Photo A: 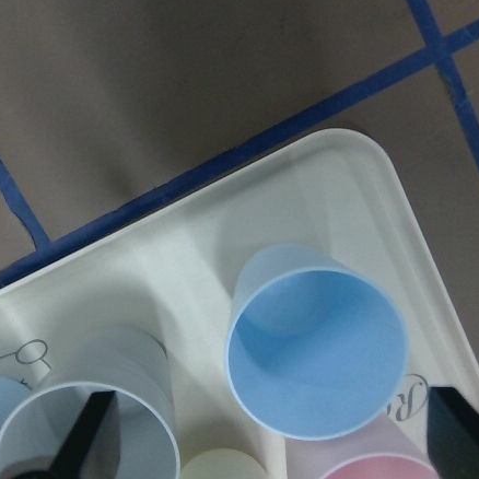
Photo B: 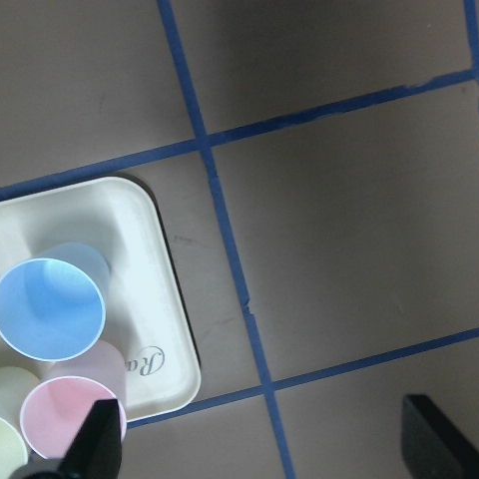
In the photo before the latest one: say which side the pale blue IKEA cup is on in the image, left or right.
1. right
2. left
1. right
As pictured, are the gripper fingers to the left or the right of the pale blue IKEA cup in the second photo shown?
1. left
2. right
2. right
